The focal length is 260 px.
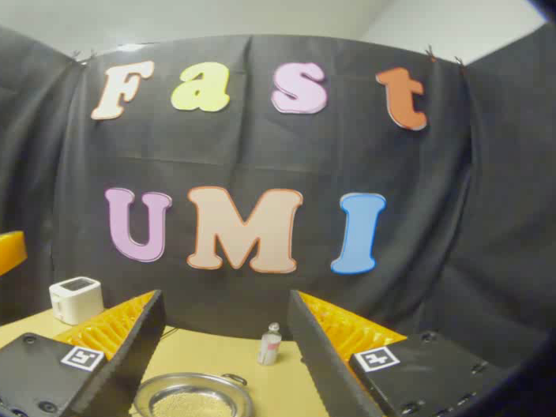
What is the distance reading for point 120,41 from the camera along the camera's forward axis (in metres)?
1.14

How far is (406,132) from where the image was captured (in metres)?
0.84

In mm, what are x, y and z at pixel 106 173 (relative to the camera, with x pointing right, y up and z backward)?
(-657, 146, -807)

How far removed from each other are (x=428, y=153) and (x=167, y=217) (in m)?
1.01

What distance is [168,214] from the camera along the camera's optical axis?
2.703 feet

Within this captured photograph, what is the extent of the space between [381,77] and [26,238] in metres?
1.66

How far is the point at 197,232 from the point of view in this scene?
32.59 inches

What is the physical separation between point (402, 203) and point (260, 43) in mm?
937

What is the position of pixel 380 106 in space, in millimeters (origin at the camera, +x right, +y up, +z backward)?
(410, 424, -845)

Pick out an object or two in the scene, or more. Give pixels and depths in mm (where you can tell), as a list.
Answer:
- pot (192, 404)
- white toaster (77, 298): 622 mm
- small bottle (269, 344): 674 mm

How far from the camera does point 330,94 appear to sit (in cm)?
84.9

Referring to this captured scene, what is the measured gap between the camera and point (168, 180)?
32.41 inches

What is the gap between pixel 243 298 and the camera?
0.84 metres

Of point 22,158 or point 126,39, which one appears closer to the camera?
point 22,158

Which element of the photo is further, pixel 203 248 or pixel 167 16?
pixel 167 16

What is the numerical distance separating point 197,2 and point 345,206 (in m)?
1.78

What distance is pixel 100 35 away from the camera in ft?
3.59
